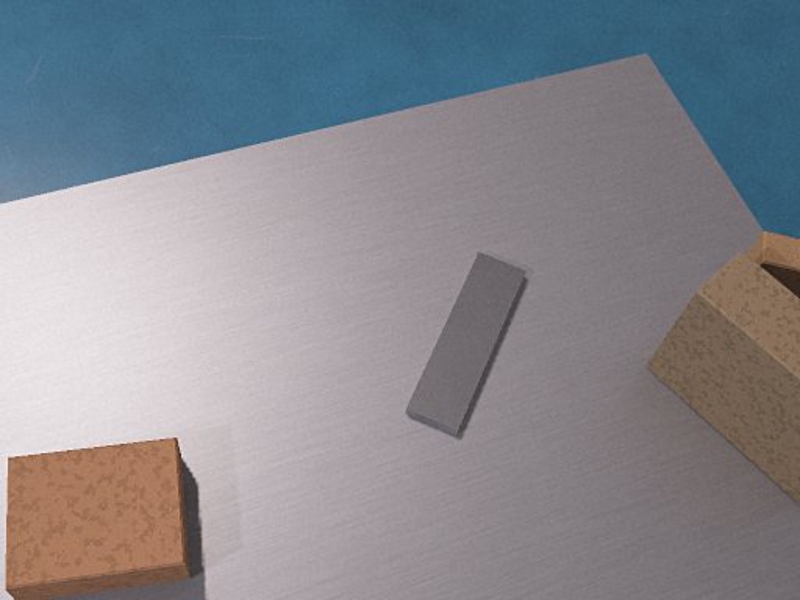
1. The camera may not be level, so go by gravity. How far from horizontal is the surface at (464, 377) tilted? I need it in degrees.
0°
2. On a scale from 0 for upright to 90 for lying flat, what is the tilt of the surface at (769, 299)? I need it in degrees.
90°
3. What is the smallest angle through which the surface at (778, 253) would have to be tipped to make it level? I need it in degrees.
0°
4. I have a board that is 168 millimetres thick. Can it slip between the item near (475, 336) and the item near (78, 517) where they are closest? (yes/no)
no
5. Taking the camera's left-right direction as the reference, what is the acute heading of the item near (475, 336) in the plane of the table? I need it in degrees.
67°
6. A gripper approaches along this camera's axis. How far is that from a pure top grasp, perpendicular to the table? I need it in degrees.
31°
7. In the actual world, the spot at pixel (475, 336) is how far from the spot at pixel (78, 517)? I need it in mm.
163 millimetres
